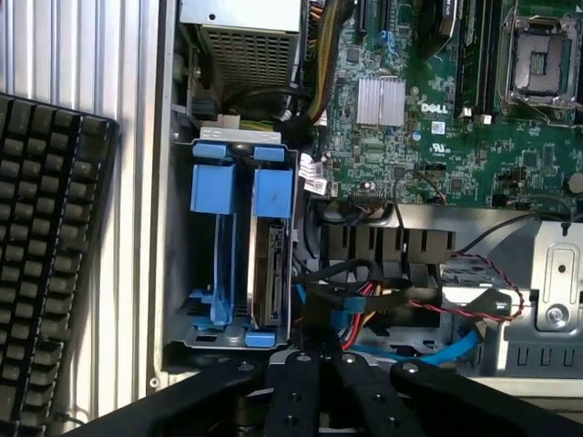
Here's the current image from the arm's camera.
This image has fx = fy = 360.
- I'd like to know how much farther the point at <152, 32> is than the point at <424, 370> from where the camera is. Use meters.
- The point at <152, 32> is farther by 0.247 metres.
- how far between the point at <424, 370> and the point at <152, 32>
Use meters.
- Looks like 0.377 metres.
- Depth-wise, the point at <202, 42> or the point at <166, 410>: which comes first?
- Pretty sure it's the point at <166, 410>.
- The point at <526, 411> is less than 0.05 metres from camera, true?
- No
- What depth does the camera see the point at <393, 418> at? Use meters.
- 0.077 metres or so.
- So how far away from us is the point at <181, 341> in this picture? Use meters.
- Its depth is about 0.203 metres.
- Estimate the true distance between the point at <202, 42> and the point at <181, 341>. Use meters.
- roughly 0.173 metres
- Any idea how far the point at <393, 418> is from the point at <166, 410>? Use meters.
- approx 0.051 metres
